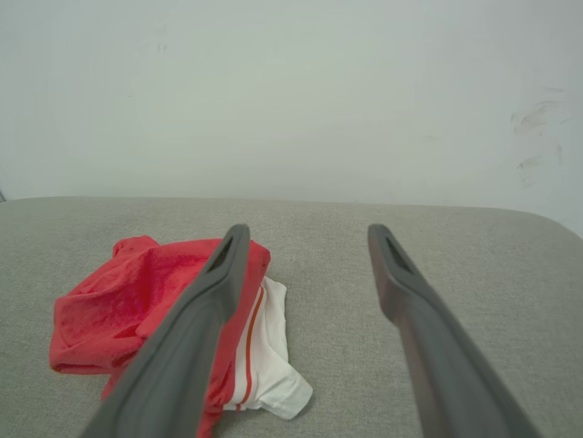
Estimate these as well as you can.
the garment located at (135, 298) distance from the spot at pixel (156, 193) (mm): 630
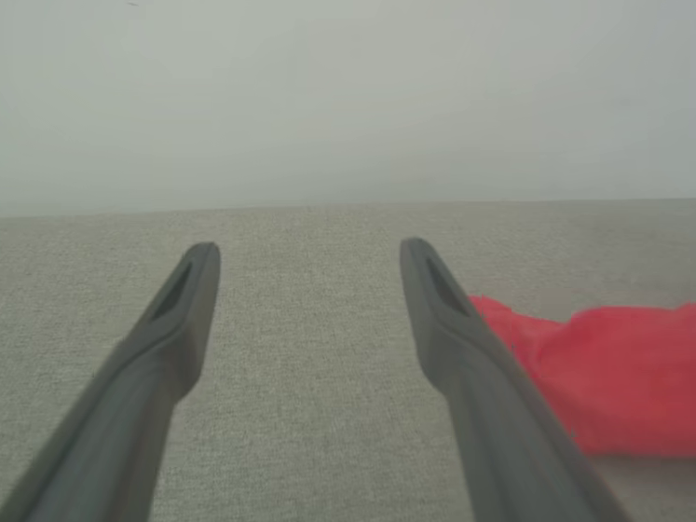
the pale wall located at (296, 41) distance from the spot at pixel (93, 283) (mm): 357
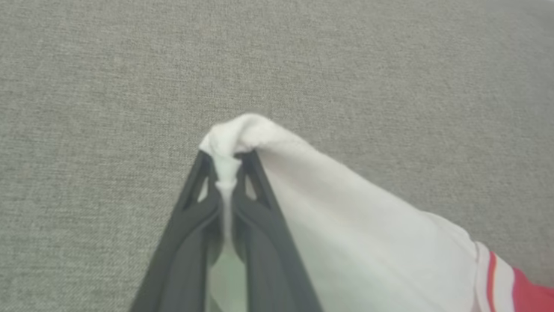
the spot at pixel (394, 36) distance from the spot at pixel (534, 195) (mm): 138
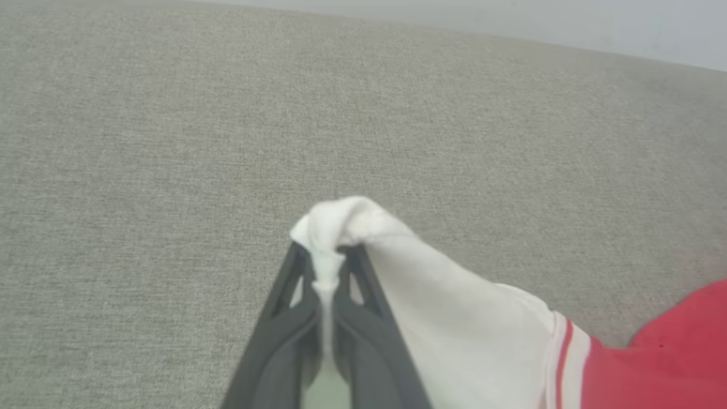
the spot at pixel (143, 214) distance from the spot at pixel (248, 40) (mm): 188
